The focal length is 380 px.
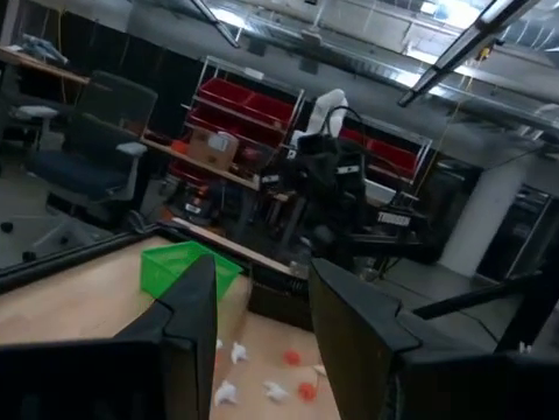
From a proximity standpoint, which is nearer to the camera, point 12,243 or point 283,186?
point 283,186

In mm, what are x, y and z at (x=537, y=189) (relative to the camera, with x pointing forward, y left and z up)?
(4903, -3173, 251)

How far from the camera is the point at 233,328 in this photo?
562 millimetres

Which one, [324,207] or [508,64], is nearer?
[324,207]

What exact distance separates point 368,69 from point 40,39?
3.79 m

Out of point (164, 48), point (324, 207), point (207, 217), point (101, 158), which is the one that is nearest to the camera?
point (324, 207)

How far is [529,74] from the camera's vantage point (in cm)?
393.5

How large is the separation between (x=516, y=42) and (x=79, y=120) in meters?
3.70

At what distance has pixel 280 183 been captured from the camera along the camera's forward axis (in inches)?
25.14

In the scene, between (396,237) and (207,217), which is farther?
(207,217)

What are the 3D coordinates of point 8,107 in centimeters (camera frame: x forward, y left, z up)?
(292.4, 223.5, 84.4)

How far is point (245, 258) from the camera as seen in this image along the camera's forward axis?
843mm

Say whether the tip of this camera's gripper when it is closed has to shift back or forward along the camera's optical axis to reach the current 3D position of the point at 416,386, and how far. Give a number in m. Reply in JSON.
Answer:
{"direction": "back", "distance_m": 0.049}

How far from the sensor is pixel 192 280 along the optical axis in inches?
3.33

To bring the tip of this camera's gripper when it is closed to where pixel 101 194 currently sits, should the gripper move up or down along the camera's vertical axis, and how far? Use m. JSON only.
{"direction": "up", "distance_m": 0.110}

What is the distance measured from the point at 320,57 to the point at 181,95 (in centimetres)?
177.5

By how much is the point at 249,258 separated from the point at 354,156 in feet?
1.17

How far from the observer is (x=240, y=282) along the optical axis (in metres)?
0.73

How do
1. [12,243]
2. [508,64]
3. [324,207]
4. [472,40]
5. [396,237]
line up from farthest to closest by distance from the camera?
[508,64] → [472,40] → [12,243] → [396,237] → [324,207]

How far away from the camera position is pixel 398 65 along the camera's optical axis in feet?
15.19

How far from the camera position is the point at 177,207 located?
261.8 centimetres

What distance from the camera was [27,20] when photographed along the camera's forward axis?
157.72 inches

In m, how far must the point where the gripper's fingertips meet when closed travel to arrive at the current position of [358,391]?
0.04

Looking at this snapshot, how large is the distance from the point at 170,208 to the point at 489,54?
3.56 metres

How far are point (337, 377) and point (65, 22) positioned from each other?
18.365 ft

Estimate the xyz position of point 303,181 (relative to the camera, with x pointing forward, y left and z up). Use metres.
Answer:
(0.641, -0.039, 0.048)

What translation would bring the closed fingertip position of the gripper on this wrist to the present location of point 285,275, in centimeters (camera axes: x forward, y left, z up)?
(62.5, -1.0, -10.7)
